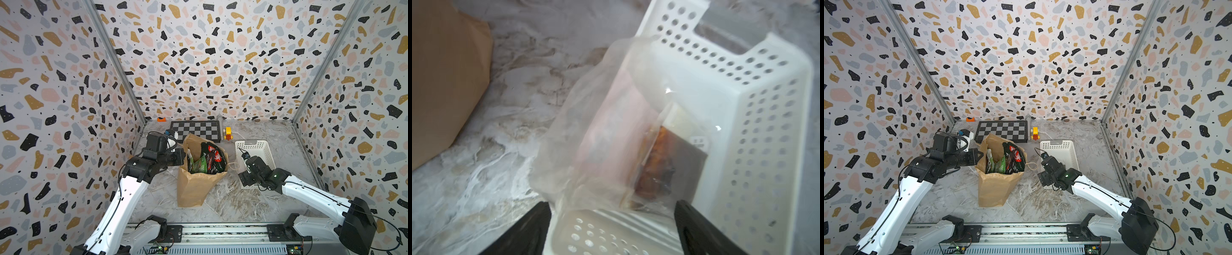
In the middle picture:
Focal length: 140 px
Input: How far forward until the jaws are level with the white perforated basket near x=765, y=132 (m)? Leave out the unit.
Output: 0.104
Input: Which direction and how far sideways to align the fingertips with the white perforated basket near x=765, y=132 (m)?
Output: right: 0.200
